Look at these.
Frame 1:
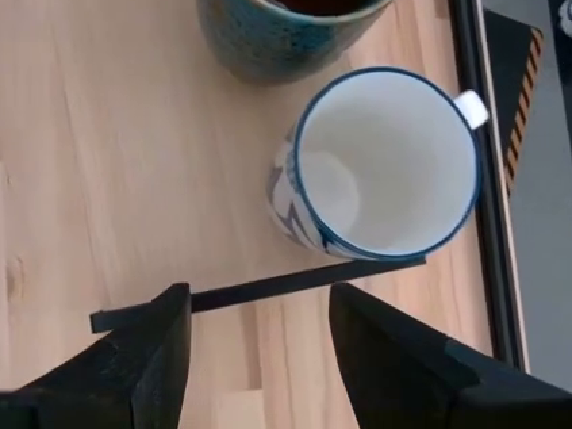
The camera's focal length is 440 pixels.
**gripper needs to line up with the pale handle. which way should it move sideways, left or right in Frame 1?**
right

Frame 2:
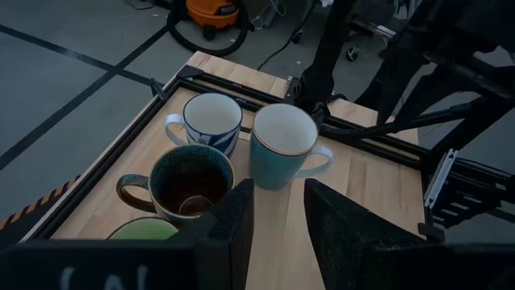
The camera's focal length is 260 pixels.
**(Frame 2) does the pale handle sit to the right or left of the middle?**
left

